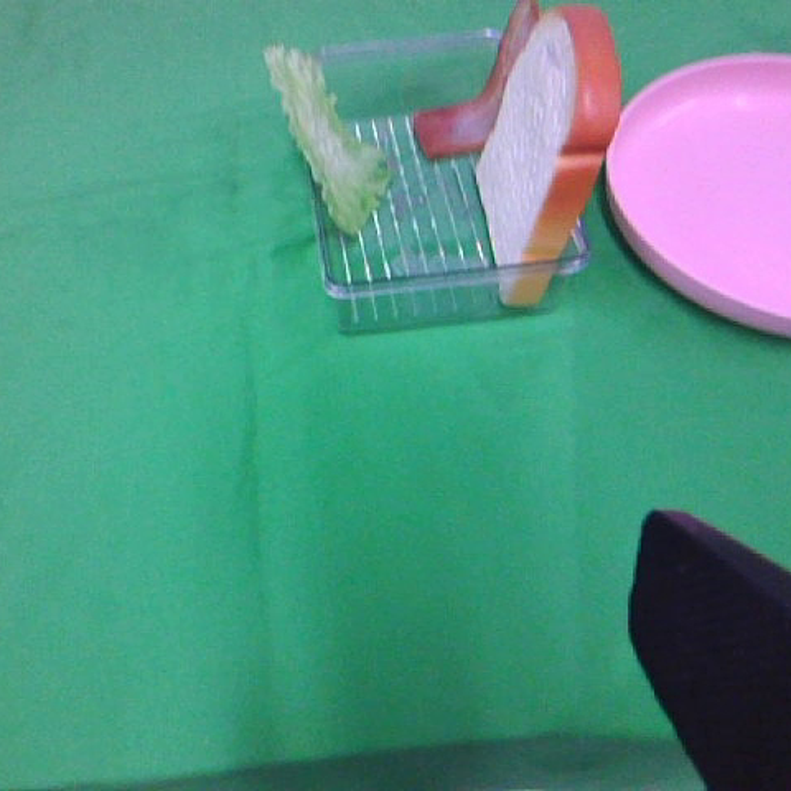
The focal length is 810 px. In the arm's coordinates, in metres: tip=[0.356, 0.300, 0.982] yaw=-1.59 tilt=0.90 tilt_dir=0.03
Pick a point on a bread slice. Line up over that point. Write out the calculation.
Bread slice: pixel (562, 99)
Going straight down, the gripper lands at: (328, 745)
Gap right in the picture ≈ 0.107 m
Gap up in the picture ≈ 0.249 m
Picture right, in the arm's axes = (cos(yaw), sin(yaw)) = (cos(-1.59), sin(-1.59)) = (-0.019, -1.000)
Picture up, in the arm's axes = (-sin(yaw), cos(yaw)) = (1.000, -0.019)
Move = gap right × picture right + gap up × picture up = 0.107 × (-0.019, -1.000) + 0.249 × (1.000, -0.019) = (0.247, -0.112) m
Target = tip + move = (0.356, 0.300) + (0.247, -0.112) = (0.603, 0.188) m
Length of the move = √(0.247² + (-0.112)²) = 0.271 m
Lined up to begin with (within 0.02 m)? 0.271 ≥ 0.02, so no
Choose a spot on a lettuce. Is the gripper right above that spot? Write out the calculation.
Lettuce: pixel (350, 168)
Going straight down, the gripper lands at: (328, 745)
Gap right in the picture ≈ 0.017 m
Gap up in the picture ≈ 0.316 m
Picture right, in the arm's axes = (cos(yaw), sin(yaw)) = (cos(-1.59), sin(-1.59)) = (-0.019, -1.000)
Picture up, in the arm's axes = (-sin(yaw), cos(yaw)) = (1.000, -0.019)
Move = gap right × picture right + gap up × picture up = 0.017 × (-0.019, -1.000) + 0.316 × (1.000, -0.019) = (0.316, -0.023) m
Target = tip + move = (0.356, 0.300) + (0.316, -0.023) = (0.672, 0.277) m
Length of the move = √(0.316² + (-0.023)²) = 0.317 m
Lined up (within 0.02 m)? 0.317 ≥ 0.02, so no
